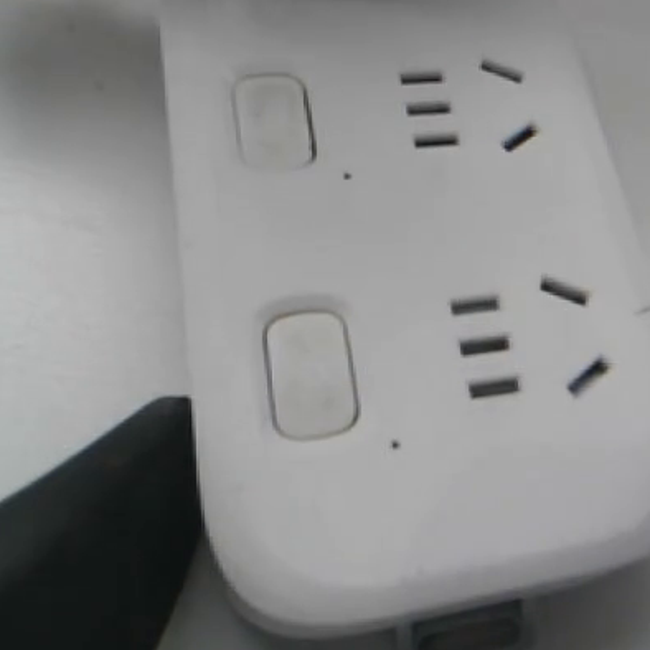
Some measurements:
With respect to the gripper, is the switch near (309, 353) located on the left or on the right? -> left
